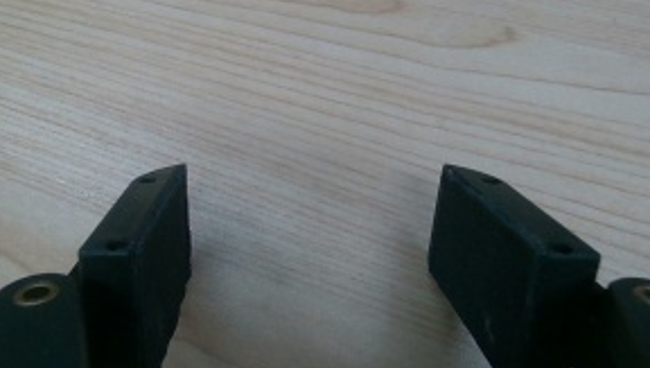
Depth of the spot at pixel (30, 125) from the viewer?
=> 12.2 cm.
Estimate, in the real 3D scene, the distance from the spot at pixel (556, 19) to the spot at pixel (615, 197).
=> 6.1 cm.
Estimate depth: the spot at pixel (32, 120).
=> 12.3 cm.
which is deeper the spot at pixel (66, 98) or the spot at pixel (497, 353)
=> The spot at pixel (66, 98).
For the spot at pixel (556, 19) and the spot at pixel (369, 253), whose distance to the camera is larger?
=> The spot at pixel (556, 19).
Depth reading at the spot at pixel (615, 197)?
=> 12.7 cm.
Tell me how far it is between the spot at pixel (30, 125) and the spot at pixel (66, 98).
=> 1.2 cm.
